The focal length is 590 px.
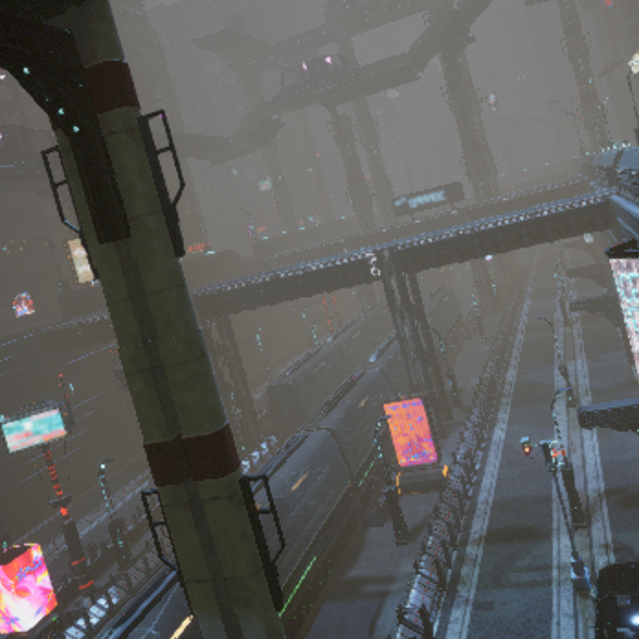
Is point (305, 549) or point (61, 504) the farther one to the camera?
point (61, 504)

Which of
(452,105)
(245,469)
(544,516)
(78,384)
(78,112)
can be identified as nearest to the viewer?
(78,112)

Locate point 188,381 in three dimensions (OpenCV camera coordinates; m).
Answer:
(-2.98, 1.32, 14.94)

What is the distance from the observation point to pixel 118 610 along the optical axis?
29841mm

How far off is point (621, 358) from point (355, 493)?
2176 cm

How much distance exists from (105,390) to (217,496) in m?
37.8

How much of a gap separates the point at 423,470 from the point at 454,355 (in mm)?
26081

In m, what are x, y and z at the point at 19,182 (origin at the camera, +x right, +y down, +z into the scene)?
(-22.63, -10.91, 47.88)

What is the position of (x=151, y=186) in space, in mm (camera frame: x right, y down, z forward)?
(-3864, -3224, 14233)

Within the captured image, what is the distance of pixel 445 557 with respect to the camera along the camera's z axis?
79.1 feet

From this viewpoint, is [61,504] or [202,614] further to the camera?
[61,504]

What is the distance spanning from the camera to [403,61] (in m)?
62.6

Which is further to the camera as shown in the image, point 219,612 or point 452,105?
point 452,105

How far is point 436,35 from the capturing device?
2393 inches

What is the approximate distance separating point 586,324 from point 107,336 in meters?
37.9

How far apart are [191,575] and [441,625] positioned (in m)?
9.94

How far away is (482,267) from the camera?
202 feet

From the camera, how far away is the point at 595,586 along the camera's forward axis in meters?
20.0

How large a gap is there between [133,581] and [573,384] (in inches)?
1058

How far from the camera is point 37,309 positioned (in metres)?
58.8

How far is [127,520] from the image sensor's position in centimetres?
3972

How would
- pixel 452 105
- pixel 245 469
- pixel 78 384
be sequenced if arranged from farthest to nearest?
pixel 452 105 > pixel 78 384 > pixel 245 469

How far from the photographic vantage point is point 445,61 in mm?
60386
